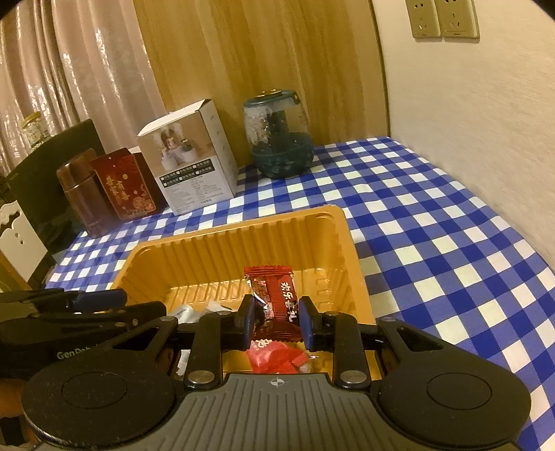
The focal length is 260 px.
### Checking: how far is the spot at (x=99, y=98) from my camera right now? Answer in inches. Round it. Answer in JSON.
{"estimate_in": 42}

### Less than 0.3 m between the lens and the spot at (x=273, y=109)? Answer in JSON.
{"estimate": false}

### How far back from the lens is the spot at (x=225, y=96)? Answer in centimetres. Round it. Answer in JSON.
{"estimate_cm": 49}

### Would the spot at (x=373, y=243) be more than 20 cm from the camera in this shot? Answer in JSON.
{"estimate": true}

